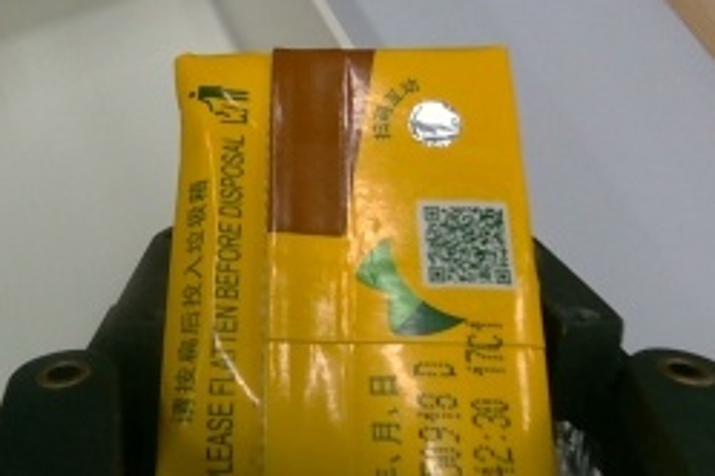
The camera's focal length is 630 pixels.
**As seen in the frame, should the QR code be carried up or down to reach the yellow carton near (357,457)?**
Down.

**In the robot's view, is the QR code narrower than 2.1 cm?**
Yep.

